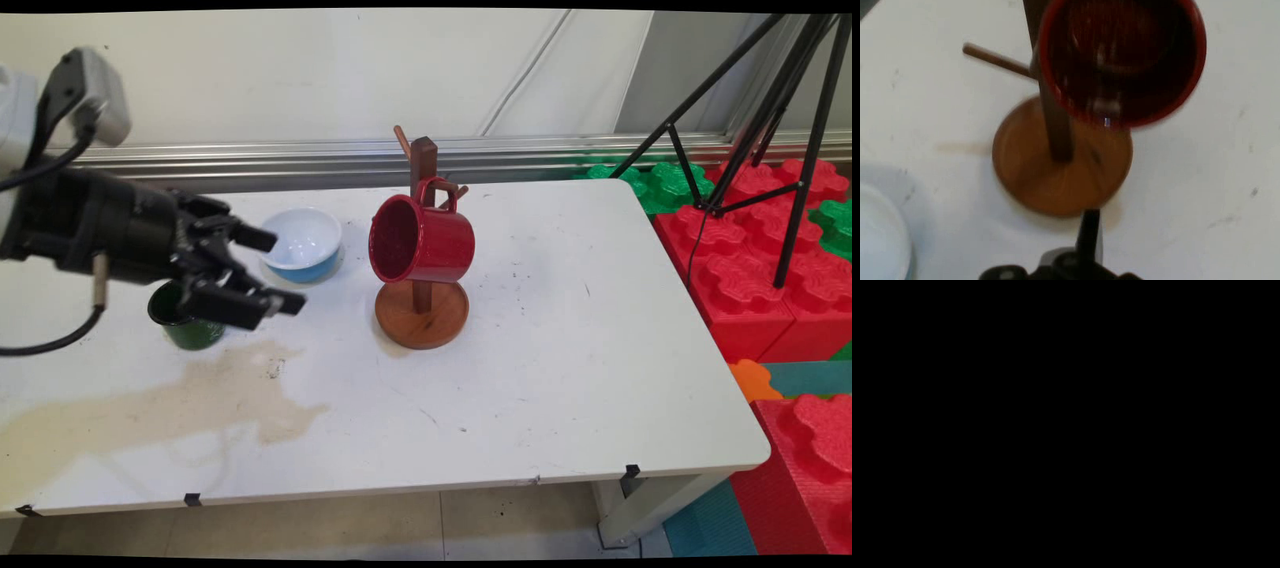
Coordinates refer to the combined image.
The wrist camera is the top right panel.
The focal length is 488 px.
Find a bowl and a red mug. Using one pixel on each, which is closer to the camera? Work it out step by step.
Bowl: pixel (880, 255), depth ~ 46.9 cm
Red mug: pixel (1121, 41), depth ~ 35.7 cm
Depths: 35.7 < 46.9
Closer: red mug
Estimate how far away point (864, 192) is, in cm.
43.8
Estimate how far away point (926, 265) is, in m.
0.472
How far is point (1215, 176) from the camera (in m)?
0.523
